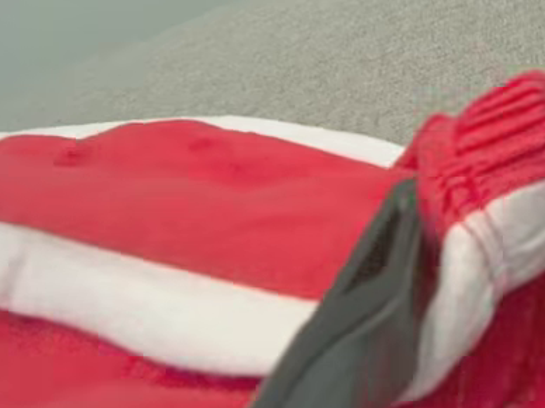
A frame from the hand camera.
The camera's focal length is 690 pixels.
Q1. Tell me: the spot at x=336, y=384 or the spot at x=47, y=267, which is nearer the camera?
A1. the spot at x=336, y=384

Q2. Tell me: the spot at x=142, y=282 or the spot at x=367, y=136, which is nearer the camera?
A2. the spot at x=142, y=282

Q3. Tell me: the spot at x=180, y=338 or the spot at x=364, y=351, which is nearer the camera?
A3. the spot at x=364, y=351

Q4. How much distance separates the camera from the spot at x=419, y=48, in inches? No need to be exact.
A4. about 8 inches

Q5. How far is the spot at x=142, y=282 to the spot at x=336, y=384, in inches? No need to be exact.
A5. about 3 inches

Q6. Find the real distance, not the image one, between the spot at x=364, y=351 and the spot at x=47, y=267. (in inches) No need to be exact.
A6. about 4 inches

